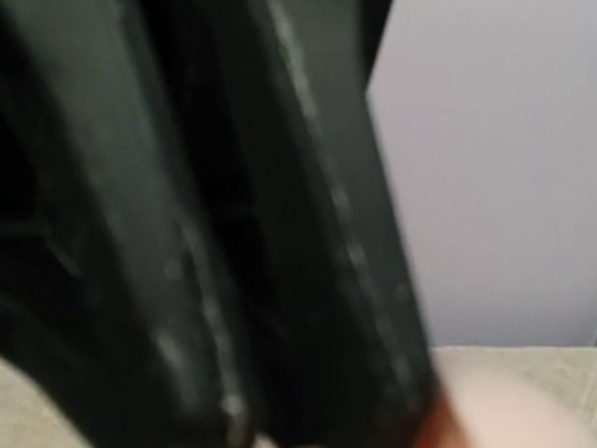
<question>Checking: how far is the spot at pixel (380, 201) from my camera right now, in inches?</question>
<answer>Around 3 in</answer>
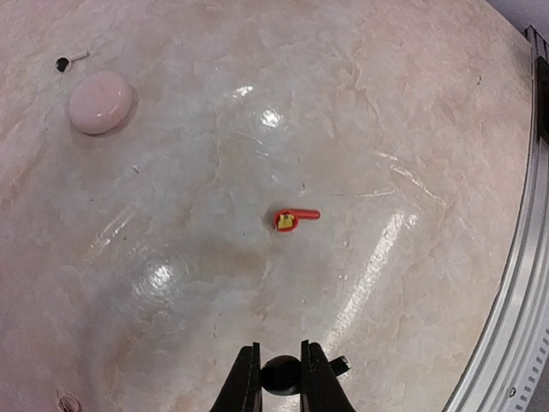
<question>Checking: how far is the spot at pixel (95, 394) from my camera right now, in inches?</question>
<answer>Around 6 in</answer>
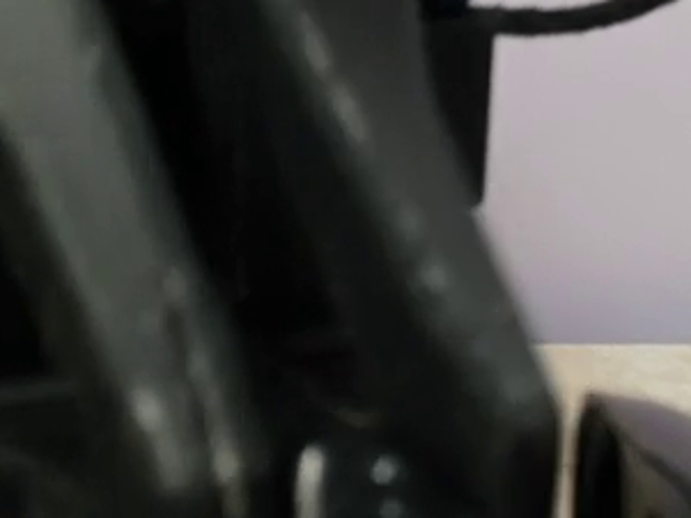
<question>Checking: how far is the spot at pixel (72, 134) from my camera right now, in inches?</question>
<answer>Around 3 in</answer>
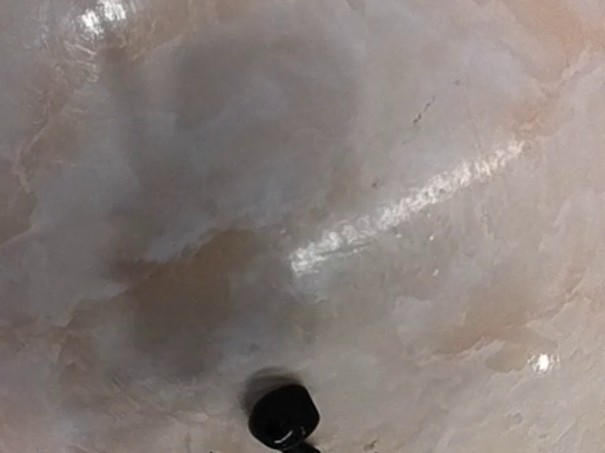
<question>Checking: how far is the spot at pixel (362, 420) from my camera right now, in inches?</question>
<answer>Around 5 in</answer>
